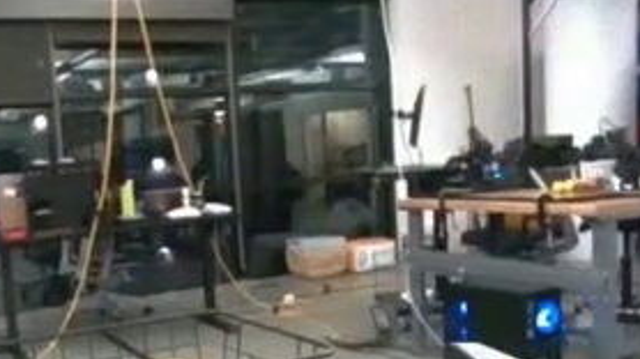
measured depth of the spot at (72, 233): 13.5 feet.
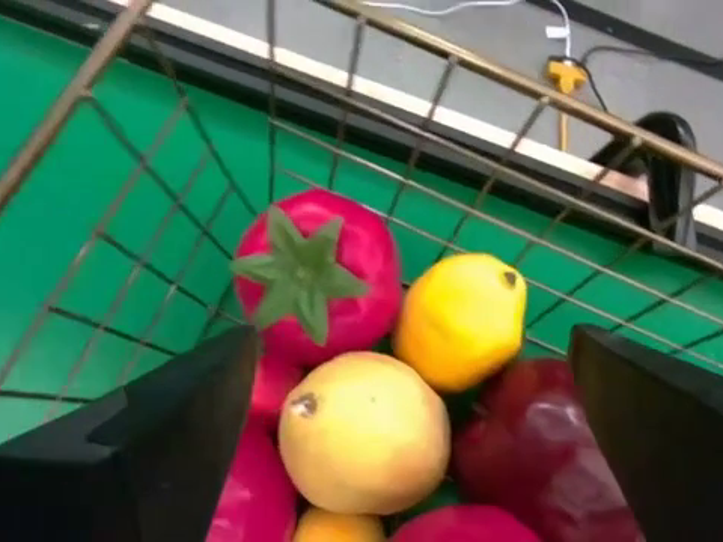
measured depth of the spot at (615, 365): 0.3 feet.
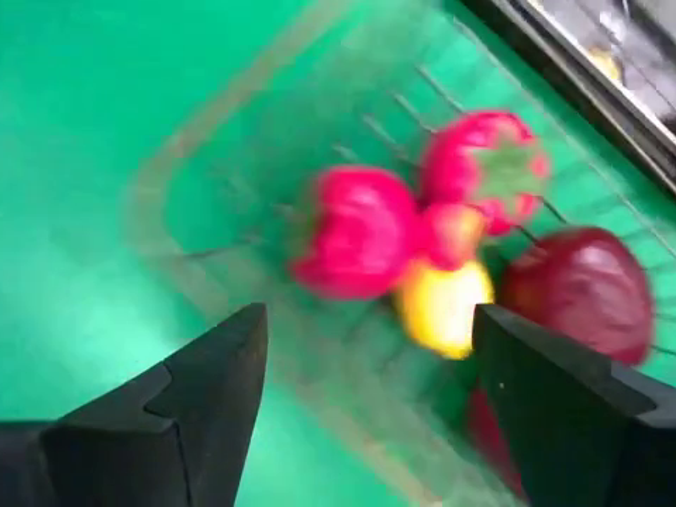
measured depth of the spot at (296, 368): 0.9 feet.
